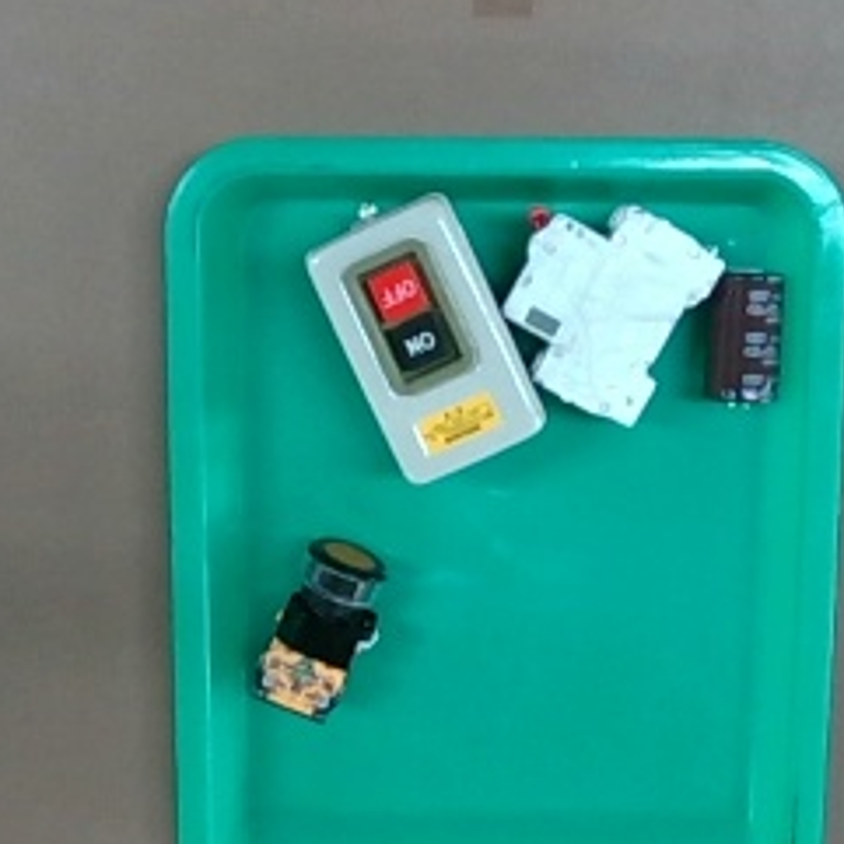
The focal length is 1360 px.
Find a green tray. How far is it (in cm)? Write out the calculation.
Position in the image: (565, 758)
Edges: (173, 544), (835, 544)
Size in the image = 835 - 173 = 662 px
Physical size ≈ 26.2 cm
Distance from the camera = focal length · physical size / size in the image = 1360 · 26.2 / 662 = 53.8 cm
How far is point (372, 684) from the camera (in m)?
0.572
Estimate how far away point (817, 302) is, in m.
0.527
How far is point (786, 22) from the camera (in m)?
0.534
